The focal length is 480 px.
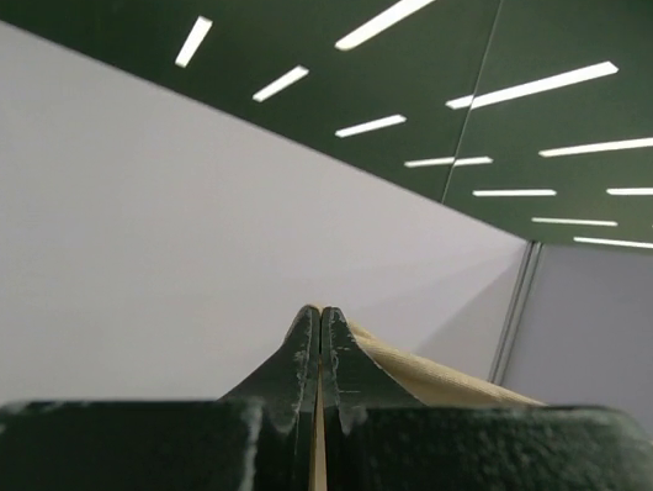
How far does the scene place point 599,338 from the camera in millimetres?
999

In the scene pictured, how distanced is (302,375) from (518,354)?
1202 millimetres

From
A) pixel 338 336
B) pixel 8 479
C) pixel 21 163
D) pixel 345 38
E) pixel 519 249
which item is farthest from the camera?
pixel 519 249

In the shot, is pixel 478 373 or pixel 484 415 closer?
pixel 484 415

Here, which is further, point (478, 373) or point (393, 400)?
point (478, 373)

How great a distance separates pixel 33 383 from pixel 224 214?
0.416 metres

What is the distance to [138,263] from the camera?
2.691 ft

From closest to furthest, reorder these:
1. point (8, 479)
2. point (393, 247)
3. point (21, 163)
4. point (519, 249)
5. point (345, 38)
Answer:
point (8, 479) < point (21, 163) < point (345, 38) < point (393, 247) < point (519, 249)

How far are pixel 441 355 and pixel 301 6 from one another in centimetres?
78.7

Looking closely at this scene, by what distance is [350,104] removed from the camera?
979mm

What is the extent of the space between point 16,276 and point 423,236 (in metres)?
0.773

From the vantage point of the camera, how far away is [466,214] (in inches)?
45.93

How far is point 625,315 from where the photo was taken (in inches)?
38.07

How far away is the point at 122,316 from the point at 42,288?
0.426 ft

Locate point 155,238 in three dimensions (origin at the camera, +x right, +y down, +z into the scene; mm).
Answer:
(-294, -11, 829)

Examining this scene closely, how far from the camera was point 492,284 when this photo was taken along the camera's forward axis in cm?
116.4

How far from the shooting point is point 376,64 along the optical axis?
912 mm

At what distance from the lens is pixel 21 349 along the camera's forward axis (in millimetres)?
751

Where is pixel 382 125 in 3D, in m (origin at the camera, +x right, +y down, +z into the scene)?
(0.118, -0.251, 1.018)

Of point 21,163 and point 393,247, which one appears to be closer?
point 21,163

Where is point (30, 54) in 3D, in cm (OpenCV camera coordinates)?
(-44.9, -28.8, 73.1)

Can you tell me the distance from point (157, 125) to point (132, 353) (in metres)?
0.393

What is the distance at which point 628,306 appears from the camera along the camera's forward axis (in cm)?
96.7
